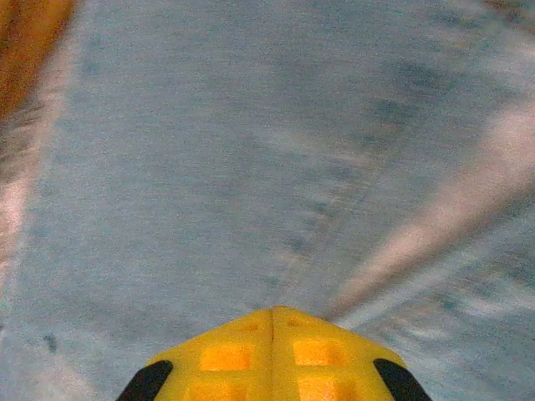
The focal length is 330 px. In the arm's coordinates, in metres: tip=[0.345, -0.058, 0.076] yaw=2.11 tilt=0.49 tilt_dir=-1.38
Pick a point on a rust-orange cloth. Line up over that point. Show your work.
Rust-orange cloth: pixel (32, 24)
Going straight down, the gripper lands at: (333, 244)
Gap right in the image ~ -0.159 m
Gap up in the image ~ 0.104 m
Image right, in the arm's axes = (cos(yaw), sin(yaw)) = (cos(2.11), sin(2.11)) = (-0.513, 0.858)
Image up, in the arm's axes = (-sin(yaw), cos(yaw)) = (-0.858, -0.513)
Move = gap right * image right + gap up * image up = -0.159 * (-0.513, 0.858) + 0.104 * (-0.858, -0.513) = (-0.008, -0.190) m
New position = tip + move = (0.345, -0.058) + (-0.008, -0.190) = (0.337, -0.248) m
Distance to move = sqrt((-0.008)**2 + (-0.190)**2) = 0.190 m
Already lined up (within 0.02 m)? 0.190 >= 0.02, so no
